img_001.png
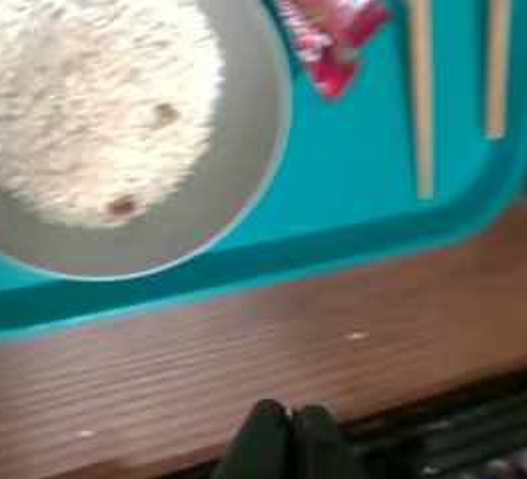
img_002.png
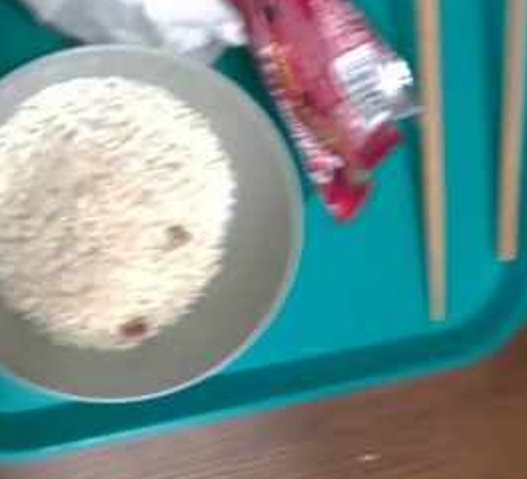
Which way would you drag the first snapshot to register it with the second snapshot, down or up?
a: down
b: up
a

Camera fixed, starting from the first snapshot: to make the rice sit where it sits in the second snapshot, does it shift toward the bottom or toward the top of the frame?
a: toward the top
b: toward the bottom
b

